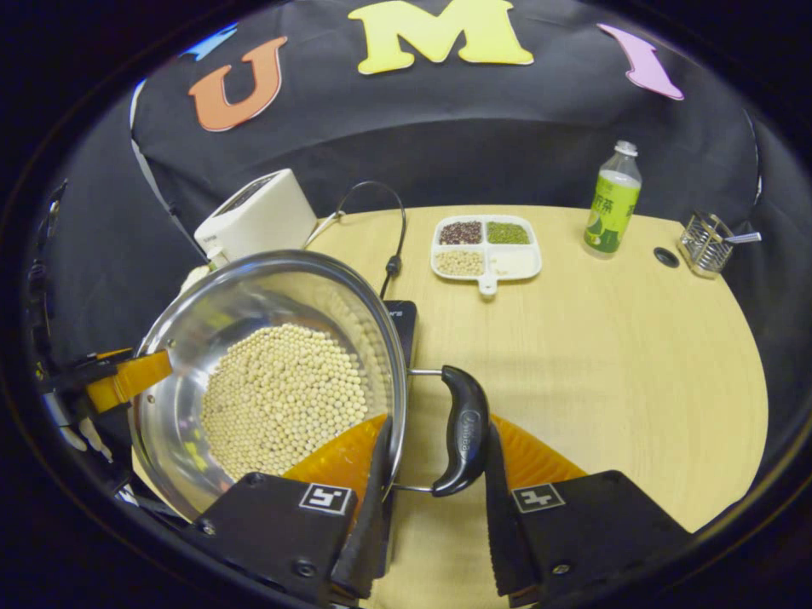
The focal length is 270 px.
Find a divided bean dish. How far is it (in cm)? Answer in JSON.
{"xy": [486, 247], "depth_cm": 38.2}
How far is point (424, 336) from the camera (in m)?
0.328
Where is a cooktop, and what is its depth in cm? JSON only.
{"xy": [402, 319], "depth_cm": 27.8}
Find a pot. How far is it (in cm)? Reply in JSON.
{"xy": [249, 298], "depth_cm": 22.0}
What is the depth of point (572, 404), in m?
0.244
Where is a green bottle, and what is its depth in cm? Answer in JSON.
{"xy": [610, 200], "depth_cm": 28.0}
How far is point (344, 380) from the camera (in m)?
0.199
